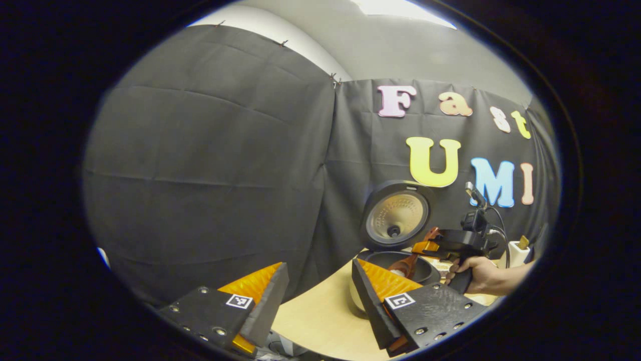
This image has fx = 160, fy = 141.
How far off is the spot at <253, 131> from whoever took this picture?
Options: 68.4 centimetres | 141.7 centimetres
68.4 centimetres
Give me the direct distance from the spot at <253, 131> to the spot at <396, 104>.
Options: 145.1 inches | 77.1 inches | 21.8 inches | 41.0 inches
41.0 inches
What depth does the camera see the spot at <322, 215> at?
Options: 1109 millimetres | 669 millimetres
1109 millimetres
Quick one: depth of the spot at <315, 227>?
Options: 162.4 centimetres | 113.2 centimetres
113.2 centimetres
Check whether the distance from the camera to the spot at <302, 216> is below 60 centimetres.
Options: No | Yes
No
